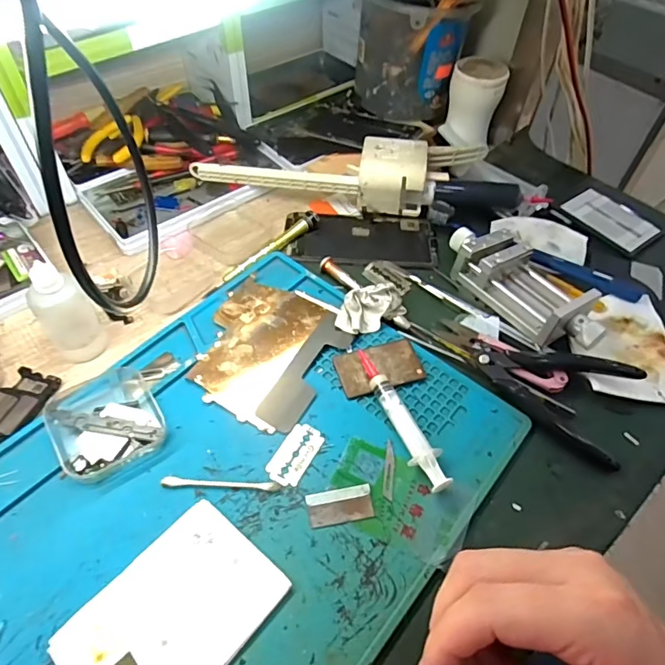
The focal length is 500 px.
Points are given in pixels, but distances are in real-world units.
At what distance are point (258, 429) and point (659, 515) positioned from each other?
1.10 metres

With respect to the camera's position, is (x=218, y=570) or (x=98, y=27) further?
(x=98, y=27)

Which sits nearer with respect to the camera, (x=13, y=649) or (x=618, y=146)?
(x=13, y=649)

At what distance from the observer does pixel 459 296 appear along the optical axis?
41.1cm

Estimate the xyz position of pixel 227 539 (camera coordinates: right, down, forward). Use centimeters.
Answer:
(-6.0, 11.8, 28.3)

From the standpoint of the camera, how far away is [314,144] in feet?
1.76

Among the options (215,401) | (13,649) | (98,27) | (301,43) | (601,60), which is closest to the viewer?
(13,649)

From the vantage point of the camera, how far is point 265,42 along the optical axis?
0.62m

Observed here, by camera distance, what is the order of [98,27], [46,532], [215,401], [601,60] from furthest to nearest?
[601,60], [98,27], [215,401], [46,532]

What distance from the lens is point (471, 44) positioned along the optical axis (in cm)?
54.3

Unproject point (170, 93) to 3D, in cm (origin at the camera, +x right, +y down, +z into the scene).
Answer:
(-17.6, -26.1, 54.3)

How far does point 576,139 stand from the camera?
0.49 metres

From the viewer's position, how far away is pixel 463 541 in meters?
0.29

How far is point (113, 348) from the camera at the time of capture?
374mm

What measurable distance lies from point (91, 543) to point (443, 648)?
201mm

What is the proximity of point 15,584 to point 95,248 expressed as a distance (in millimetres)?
273

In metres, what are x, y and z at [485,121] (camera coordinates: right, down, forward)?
(0.161, -0.222, 0.523)

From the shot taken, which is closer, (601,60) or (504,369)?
(504,369)

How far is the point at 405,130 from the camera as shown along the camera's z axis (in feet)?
1.74

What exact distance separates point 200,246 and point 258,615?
0.966 feet

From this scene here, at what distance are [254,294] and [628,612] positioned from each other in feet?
1.00

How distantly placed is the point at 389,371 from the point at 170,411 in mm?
154

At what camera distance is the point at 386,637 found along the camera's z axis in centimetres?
26.0
